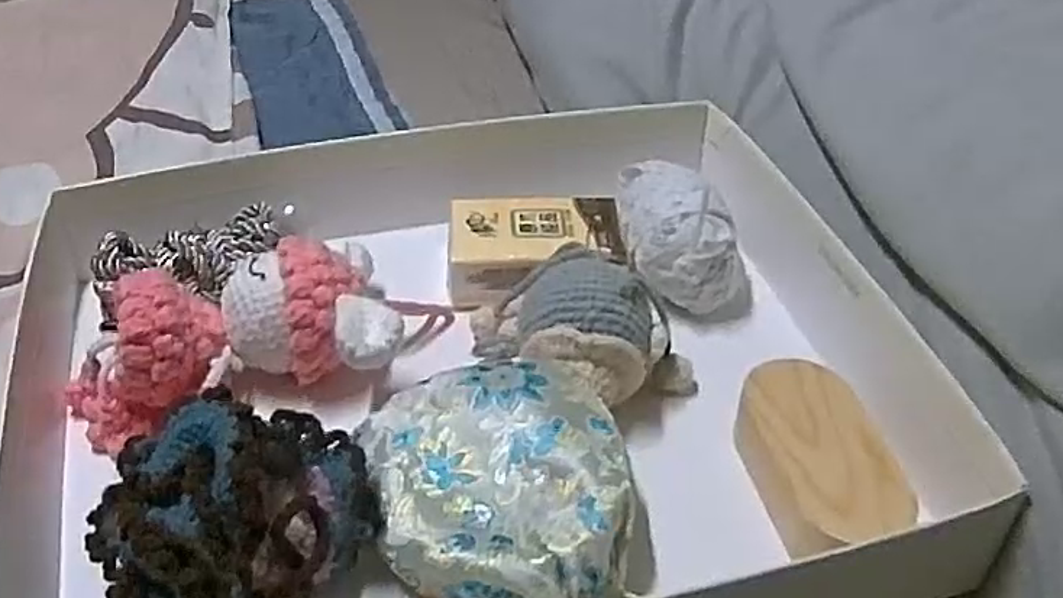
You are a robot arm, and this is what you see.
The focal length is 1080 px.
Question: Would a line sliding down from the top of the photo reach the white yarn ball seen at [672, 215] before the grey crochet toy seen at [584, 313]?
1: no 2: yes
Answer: 2

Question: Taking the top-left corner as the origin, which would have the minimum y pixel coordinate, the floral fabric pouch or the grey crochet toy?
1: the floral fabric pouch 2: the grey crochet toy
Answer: 2

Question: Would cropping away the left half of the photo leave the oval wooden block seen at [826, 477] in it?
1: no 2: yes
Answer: 2

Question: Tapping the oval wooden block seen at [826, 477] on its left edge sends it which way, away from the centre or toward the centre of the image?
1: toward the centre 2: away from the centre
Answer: 2

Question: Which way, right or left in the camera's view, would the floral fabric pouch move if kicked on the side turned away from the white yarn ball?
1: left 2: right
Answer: 2

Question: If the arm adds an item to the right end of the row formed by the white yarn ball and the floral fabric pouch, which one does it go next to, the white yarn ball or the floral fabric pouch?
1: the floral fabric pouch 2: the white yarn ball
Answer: 2

